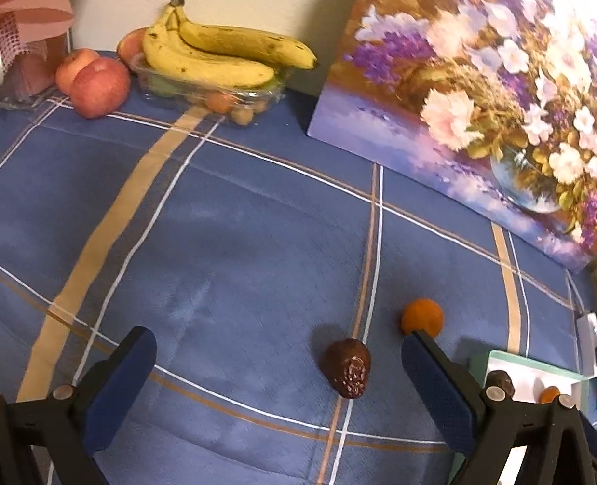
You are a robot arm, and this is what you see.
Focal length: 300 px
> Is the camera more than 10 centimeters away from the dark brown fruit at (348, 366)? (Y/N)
Y
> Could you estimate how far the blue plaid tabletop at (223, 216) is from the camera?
It's about 24.9 centimeters away.
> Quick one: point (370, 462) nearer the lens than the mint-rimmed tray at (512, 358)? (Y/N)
Y
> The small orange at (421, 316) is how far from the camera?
It's roughly 22.3 centimeters from the lens.
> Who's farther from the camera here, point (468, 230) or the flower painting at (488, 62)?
Farther: point (468, 230)
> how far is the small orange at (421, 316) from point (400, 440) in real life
~10.6 centimeters
